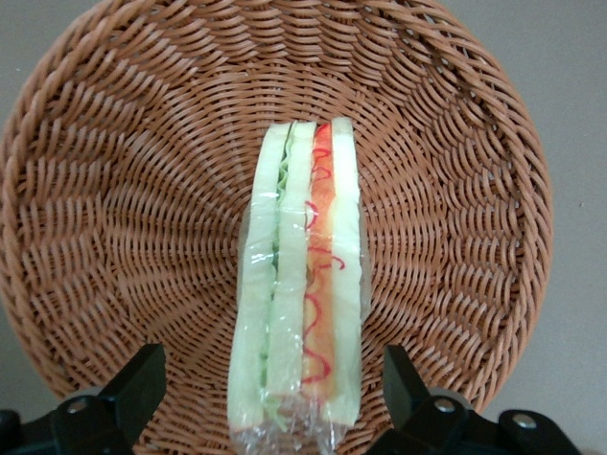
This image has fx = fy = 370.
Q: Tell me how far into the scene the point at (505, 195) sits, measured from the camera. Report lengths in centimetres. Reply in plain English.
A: The depth of the point at (505, 195) is 19.5 centimetres.
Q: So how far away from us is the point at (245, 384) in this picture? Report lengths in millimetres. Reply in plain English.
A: Relative to the camera, the point at (245, 384) sits at a depth of 131 millimetres.
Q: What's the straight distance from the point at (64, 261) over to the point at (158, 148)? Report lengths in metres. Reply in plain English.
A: As the crow flies, the point at (64, 261) to the point at (158, 148) is 0.087 metres.
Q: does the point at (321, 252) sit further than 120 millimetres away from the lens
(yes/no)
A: yes
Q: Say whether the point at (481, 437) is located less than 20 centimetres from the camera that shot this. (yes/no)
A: yes
